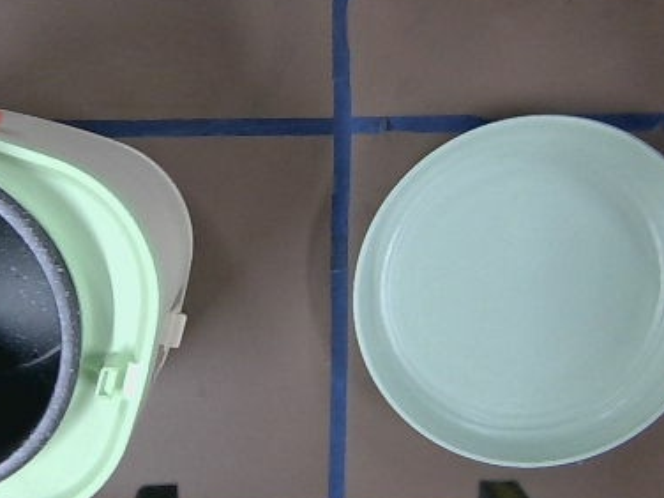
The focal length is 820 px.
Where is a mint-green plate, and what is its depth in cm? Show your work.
Location: (535, 288)
Endpoints: (537, 117), (537, 465)
Span in the image = 465 - 117 = 348 px
Actual span ~ 20.3 cm
Depth = focal length * actual span / span in the image = 820 * 20.3 / 348 = 47.8 cm
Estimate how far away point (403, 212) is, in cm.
45.9
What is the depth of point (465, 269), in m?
0.470
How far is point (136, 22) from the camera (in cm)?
46.5
